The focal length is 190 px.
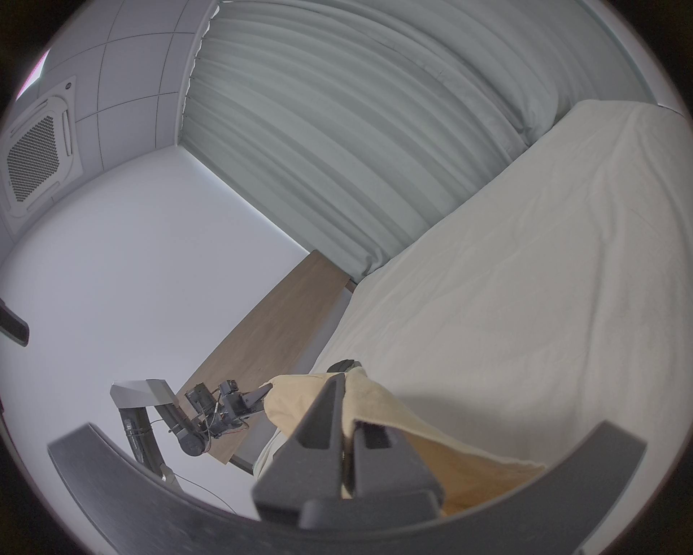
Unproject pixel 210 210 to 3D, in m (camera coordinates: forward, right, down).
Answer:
(1.280, -1.112, -0.550)

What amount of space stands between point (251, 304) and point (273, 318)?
0.193 m

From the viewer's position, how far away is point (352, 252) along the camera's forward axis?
4.671ft

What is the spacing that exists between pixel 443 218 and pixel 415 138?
48.2 cm

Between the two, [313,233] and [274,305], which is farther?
[313,233]

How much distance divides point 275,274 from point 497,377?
53.45 inches

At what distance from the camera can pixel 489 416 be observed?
0.199 m

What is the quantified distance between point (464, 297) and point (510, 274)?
0.135m

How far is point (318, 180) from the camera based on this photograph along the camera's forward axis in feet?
3.891

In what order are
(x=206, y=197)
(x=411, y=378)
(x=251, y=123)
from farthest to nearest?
(x=206, y=197) → (x=251, y=123) → (x=411, y=378)

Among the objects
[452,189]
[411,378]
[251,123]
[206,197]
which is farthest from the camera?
[206,197]

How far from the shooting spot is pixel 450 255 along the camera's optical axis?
65.5 centimetres

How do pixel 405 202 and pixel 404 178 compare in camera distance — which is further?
pixel 405 202

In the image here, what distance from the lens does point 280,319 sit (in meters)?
1.107

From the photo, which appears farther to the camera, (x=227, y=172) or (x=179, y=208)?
(x=227, y=172)

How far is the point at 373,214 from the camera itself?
1222mm

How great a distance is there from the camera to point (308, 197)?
51.02 inches

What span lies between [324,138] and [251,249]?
0.935 metres

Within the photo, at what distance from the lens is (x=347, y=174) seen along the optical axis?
1.072 metres

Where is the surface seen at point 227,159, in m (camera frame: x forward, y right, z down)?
(1.286, -1.025, -1.020)

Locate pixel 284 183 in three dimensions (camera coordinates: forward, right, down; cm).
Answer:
(128.6, -45.9, -71.0)

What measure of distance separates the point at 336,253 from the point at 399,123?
977mm

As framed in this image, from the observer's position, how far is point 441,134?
29.98 inches
